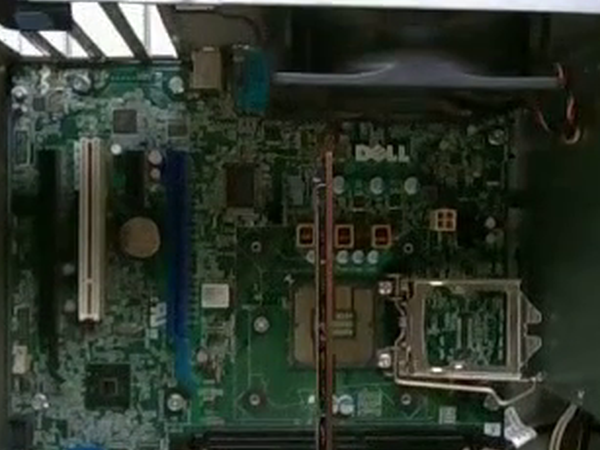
1. Checking: how far is the spot at pixel column 571, row 61 from my camera right now?
(A) 0.323 m (B) 0.118 m (C) 0.071 m (D) 0.195 m
(A)
2. Check which of the spot at pixel column 313, row 14 and the spot at pixel column 380, row 349 is farther from the camera.
(A) the spot at pixel column 313, row 14 (B) the spot at pixel column 380, row 349
(B)
3. Tell me the distance from the viewpoint to the processor socket at column 456, row 327.
(A) 0.249 m (B) 0.161 m (C) 0.104 m (D) 0.384 m
(D)
4. Please report the distance between the lens and the spot at pixel column 341, row 235.
(A) 0.775 m (B) 0.375 m (C) 1.601 m
(B)
5. Is the spot at pixel column 556, row 292 at less than 0.8 m from the camera?
(A) No (B) Yes
(B)
6. If I'm looking through this camera, how far away is the spot at pixel column 4, row 222?
(A) 0.128 m (B) 0.076 m (C) 0.218 m (D) 0.369 m
(D)
